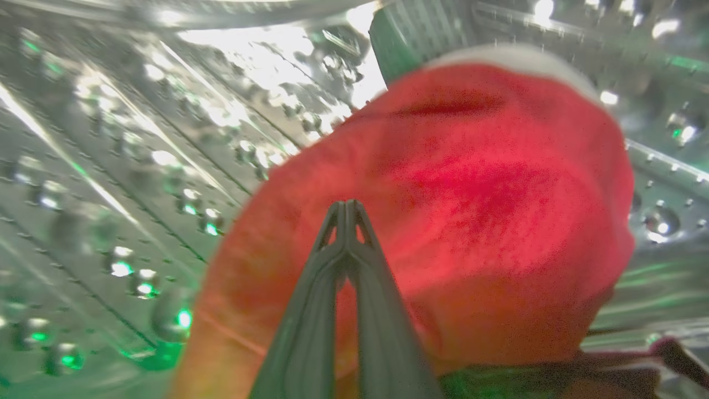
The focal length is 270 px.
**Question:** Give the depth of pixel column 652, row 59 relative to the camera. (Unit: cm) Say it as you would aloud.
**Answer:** Eighteen centimetres.

